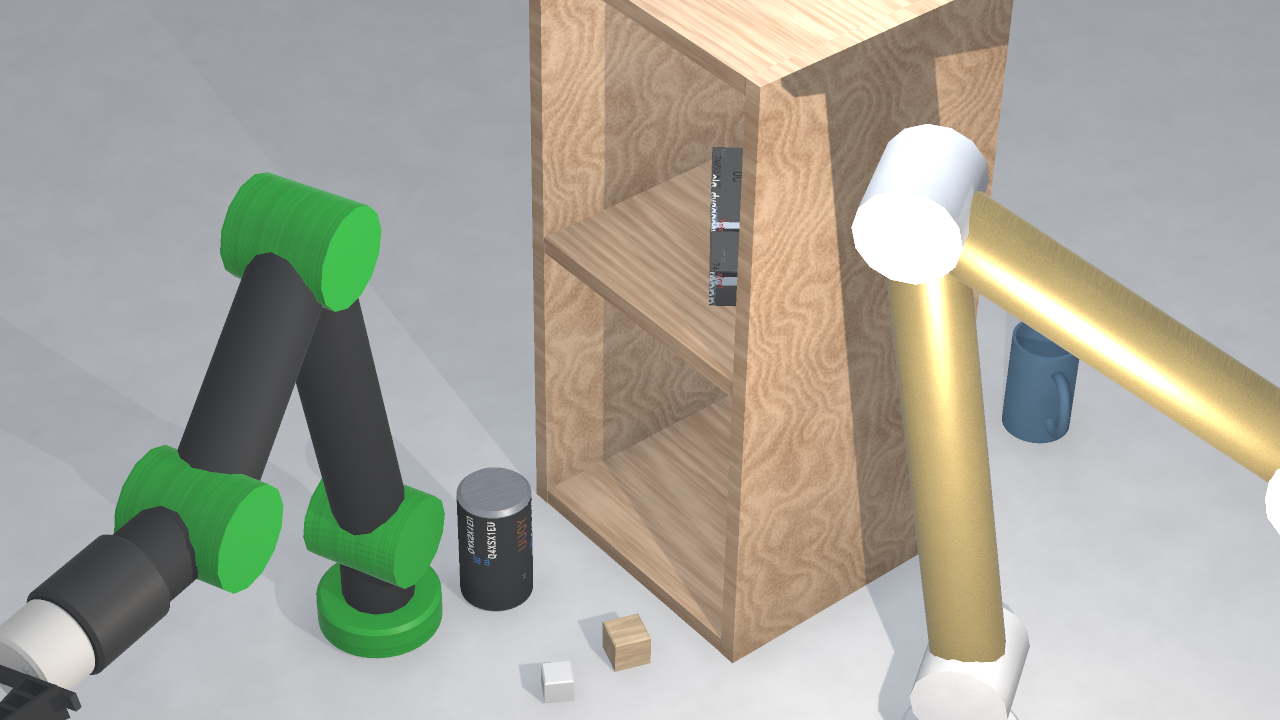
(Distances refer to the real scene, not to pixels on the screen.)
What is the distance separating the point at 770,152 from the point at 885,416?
0.374 metres

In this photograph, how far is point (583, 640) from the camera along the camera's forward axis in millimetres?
2388

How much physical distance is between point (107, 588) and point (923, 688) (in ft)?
2.236

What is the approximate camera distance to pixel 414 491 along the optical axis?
231.8 cm

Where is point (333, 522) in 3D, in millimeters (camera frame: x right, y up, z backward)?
(-263, -140, -2305)

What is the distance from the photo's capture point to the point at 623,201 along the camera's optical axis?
2.376 meters

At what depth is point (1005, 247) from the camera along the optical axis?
75.62 inches

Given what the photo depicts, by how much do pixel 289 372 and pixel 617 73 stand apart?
1.463 feet

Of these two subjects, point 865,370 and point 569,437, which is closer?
point 865,370

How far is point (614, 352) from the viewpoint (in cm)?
247.9

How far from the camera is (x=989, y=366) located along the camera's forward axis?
269.5 centimetres

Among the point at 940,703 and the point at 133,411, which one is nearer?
the point at 940,703

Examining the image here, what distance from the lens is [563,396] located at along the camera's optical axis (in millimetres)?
2463

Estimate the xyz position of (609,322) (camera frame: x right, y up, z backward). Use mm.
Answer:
(-28, 34, -2451)

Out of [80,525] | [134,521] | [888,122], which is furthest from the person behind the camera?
[80,525]

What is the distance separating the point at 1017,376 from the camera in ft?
8.430

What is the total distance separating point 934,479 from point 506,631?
1.654 ft
